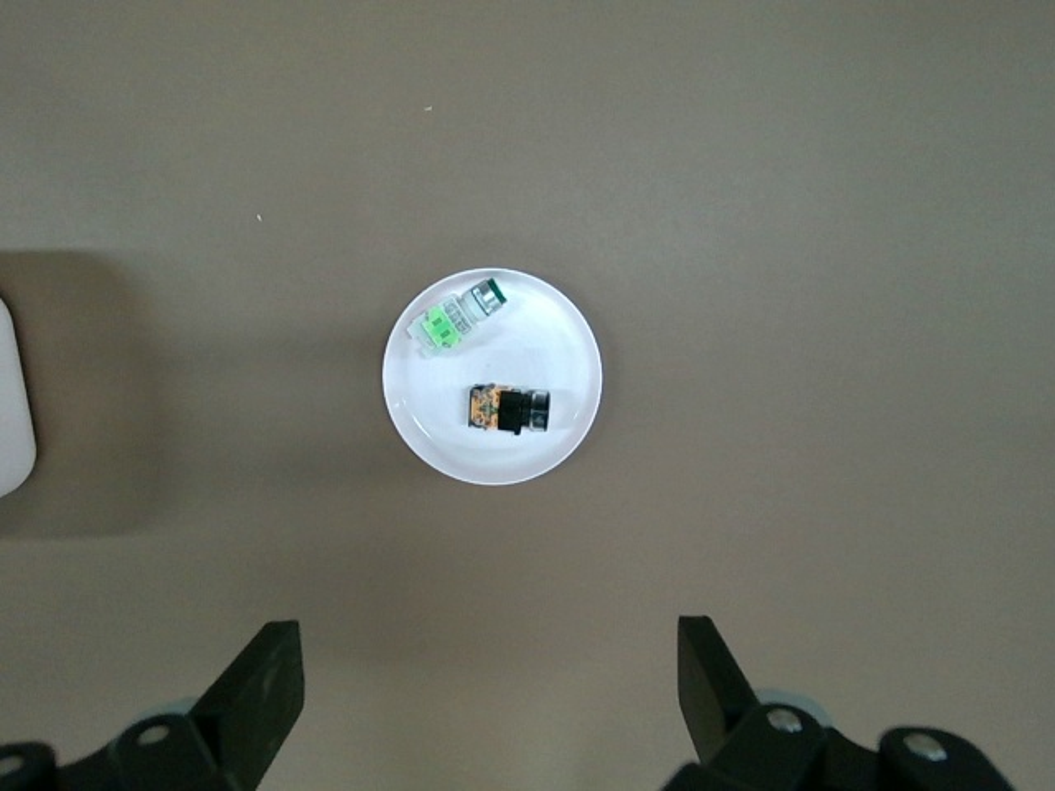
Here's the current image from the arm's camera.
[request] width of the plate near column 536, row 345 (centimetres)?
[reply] 18.5
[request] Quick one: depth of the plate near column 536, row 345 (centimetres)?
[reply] 54.7
